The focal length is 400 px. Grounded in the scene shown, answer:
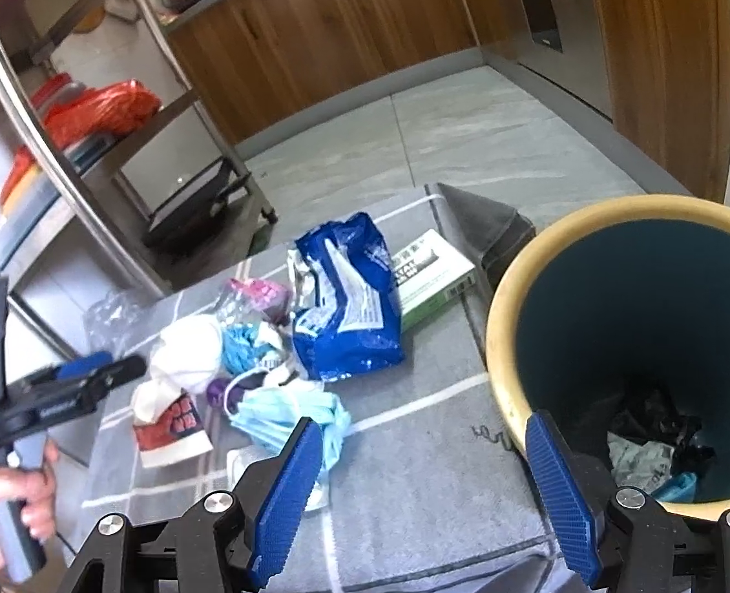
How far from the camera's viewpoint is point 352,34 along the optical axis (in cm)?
138.9

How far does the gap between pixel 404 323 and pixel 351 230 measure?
0.352 feet

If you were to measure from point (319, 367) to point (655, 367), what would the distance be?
1.174 ft

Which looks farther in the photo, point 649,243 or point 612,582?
point 649,243

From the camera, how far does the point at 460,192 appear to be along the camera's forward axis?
0.474 meters

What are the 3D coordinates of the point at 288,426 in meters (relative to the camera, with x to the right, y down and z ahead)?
(-0.055, 0.089, 0.264)

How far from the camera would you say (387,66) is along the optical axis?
58.63 inches

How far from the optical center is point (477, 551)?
181mm

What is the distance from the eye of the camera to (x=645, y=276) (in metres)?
0.285

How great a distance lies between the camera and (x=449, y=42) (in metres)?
1.407

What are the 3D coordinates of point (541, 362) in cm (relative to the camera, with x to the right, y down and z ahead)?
(14.4, 5.4, 30.1)

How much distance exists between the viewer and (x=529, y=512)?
0.603 feet

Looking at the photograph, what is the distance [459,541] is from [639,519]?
163 mm

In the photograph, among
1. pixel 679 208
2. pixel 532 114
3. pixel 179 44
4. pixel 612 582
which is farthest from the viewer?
pixel 179 44

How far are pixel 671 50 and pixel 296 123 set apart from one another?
5.119 feet

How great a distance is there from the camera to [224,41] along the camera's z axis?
1.368 meters

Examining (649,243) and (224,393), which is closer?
(649,243)

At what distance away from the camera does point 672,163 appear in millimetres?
463

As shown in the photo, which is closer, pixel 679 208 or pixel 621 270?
pixel 679 208

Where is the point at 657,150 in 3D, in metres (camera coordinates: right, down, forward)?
(0.467, -0.255, 0.492)

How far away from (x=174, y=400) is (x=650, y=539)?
0.353 m

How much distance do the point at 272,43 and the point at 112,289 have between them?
116.5 cm

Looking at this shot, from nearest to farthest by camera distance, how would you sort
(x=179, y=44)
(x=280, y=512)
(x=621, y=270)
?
(x=280, y=512) → (x=621, y=270) → (x=179, y=44)
